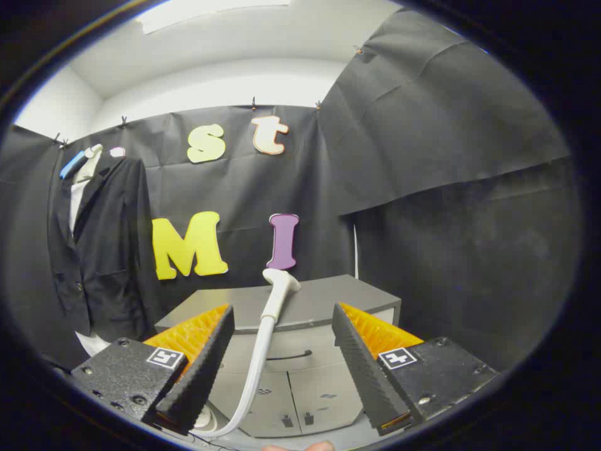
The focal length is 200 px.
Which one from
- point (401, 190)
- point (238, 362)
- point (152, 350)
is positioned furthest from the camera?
point (401, 190)

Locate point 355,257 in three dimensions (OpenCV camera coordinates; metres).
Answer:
(0.276, 0.178, 0.964)

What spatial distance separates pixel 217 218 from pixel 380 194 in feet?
2.238

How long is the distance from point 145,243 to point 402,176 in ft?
2.410

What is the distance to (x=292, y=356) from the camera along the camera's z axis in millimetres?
336

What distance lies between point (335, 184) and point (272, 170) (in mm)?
319

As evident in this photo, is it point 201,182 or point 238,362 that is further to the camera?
point 201,182

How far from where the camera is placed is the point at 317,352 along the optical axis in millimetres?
345

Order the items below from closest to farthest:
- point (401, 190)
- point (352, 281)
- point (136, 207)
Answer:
point (136, 207)
point (401, 190)
point (352, 281)

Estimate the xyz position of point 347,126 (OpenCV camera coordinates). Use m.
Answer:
(0.204, -0.475, 0.732)

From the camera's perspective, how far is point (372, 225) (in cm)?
81.0

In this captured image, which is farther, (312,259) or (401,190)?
(312,259)

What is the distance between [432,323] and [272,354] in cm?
50.7

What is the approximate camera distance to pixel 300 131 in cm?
99.8

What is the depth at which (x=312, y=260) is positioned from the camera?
0.984m

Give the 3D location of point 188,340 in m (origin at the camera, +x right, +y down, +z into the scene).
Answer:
(-0.062, 0.075, 0.083)

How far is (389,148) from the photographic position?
21.26 inches

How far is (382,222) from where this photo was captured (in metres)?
0.742

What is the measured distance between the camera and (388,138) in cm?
52.6

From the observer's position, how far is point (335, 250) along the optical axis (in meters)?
0.966

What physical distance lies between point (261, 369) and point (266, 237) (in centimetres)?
73.6

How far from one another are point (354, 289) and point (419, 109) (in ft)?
1.987

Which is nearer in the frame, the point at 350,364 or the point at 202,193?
the point at 350,364
